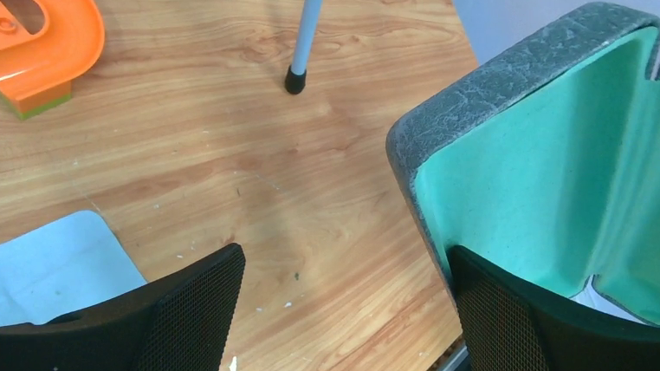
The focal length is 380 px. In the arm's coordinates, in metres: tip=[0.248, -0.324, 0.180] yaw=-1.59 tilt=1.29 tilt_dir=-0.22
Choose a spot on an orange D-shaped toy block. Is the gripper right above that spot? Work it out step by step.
Orange D-shaped toy block: pixel (31, 64)
Spot straight below the gripper: (343, 253)
Error right in the image ~ -0.137 m
Error up in the image ~ 0.120 m
Image right, in the arm's axes = (cos(yaw), sin(yaw)) = (cos(-1.59), sin(-1.59)) = (-0.019, -1.000)
Image up, in the arm's axes = (-sin(yaw), cos(yaw)) = (1.000, -0.019)
Move = error right * image right + error up * image up = -0.137 * (-0.019, -1.000) + 0.120 * (1.000, -0.019) = (0.123, 0.135) m
New position = tip + move = (0.248, -0.324) + (0.123, 0.135) = (0.371, -0.189) m
Length of the move = sqrt(0.123**2 + 0.135**2) = 0.183 m
Lined up (within 0.02 m)? 0.183 >= 0.02, so no
